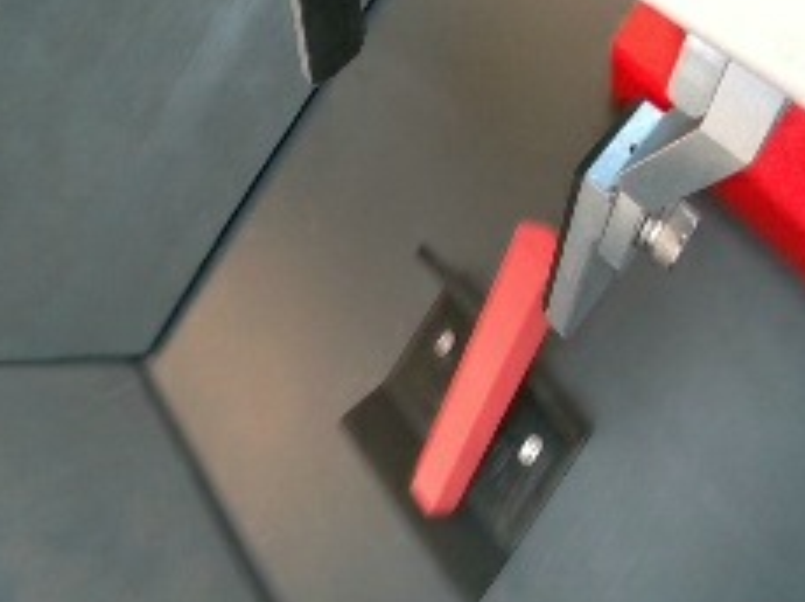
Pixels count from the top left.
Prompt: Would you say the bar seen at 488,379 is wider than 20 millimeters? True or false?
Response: true

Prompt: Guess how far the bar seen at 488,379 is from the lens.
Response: 0.282 meters

